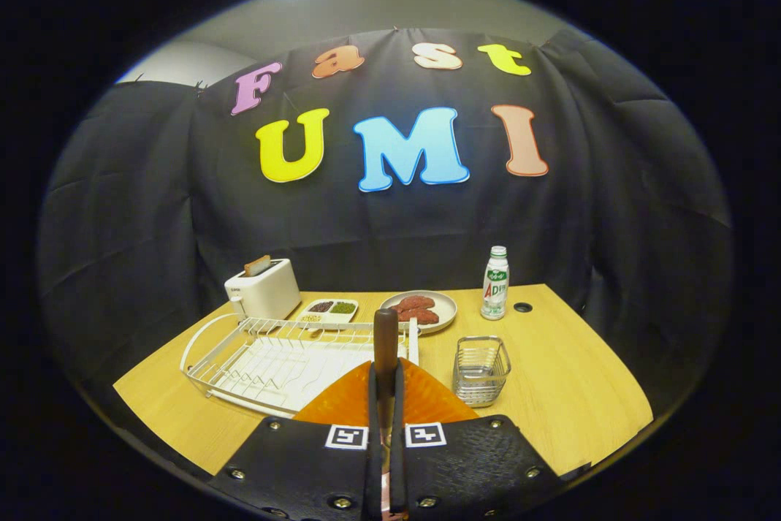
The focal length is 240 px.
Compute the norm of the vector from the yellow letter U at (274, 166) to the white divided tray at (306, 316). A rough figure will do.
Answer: roughly 617 mm
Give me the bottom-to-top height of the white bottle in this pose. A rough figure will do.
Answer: roughly 192 mm
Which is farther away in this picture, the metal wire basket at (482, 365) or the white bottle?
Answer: the white bottle
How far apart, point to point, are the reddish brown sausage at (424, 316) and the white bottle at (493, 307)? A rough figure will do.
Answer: roughly 173 mm
